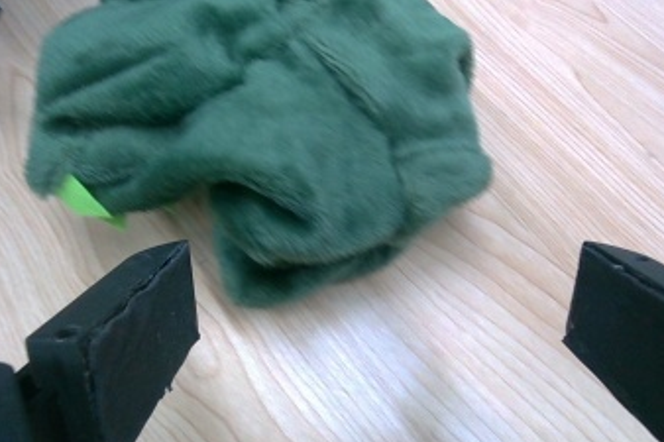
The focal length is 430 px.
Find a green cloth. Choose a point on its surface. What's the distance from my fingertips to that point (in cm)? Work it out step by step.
Where the fingertips would meet: at (378, 256), depth ~ 11.2 cm
Green cloth: at (279, 103), depth ~ 12.7 cm
Forward = object depth - fingertip depth = 12.7 - 11.2 = 1.5 cm
Right of the fingertips ~ -2.8 cm
Down from the fingertips ~ -4.5 cm
Total distance = sqrt(forward**2 + right**2 + down**2) = sqrt(1.5**2 + (-2.8)**2 + (-4.5)**2) = 5.5 cm
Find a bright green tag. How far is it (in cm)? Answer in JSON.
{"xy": [71, 193], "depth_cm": 12.8}
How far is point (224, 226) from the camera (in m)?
0.12
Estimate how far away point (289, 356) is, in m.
0.15
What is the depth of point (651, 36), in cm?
24.5
